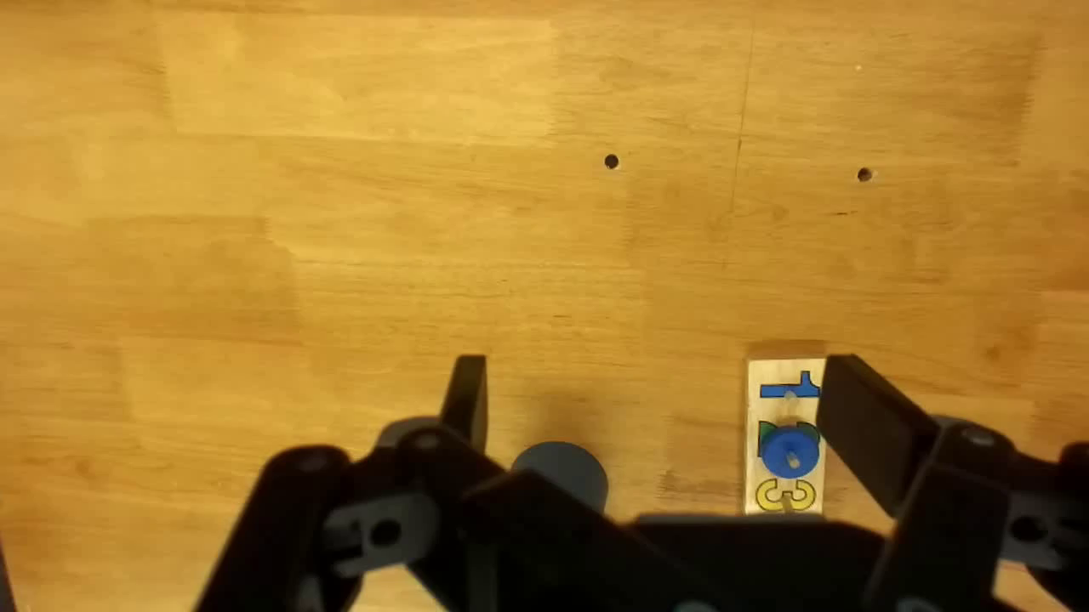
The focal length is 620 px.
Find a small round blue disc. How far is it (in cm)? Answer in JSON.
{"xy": [788, 444], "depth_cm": 43.7}
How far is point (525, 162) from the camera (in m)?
0.421
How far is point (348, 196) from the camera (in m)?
0.443
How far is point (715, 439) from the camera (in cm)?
45.5
